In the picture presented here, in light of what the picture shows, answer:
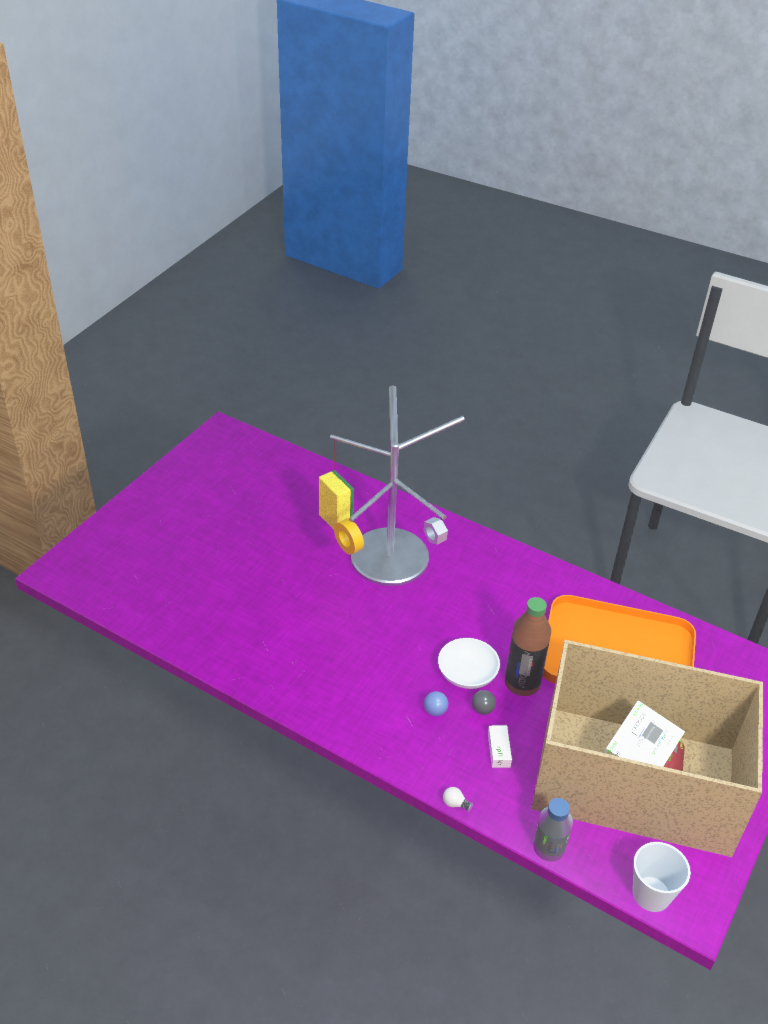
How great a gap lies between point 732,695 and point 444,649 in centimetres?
47.0

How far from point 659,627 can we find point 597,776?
44.8 cm

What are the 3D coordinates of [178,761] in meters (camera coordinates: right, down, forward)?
(-0.491, 0.596, 2.657)

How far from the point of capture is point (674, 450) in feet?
9.345

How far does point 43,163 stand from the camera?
3504 mm

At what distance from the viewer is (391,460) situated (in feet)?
6.260

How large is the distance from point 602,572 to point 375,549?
126.6cm

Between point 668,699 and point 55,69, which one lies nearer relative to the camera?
point 668,699

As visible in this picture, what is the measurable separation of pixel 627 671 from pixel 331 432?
200.8 cm

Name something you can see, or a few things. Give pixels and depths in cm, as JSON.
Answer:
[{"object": "nut", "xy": [435, 530], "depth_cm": 185.3}, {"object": "ball", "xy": [484, 702], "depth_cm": 179.5}]

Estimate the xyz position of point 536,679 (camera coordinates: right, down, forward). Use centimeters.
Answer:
(25.1, 27.5, 182.9)

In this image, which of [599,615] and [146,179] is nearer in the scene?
[599,615]

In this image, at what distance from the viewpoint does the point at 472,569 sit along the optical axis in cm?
206.4

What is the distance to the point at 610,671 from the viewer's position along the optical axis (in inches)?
68.29

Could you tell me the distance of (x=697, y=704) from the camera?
1734mm

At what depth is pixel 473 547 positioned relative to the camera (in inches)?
82.94

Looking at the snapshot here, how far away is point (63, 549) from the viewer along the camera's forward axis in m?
2.069

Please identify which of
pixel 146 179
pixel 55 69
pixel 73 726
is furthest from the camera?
pixel 146 179
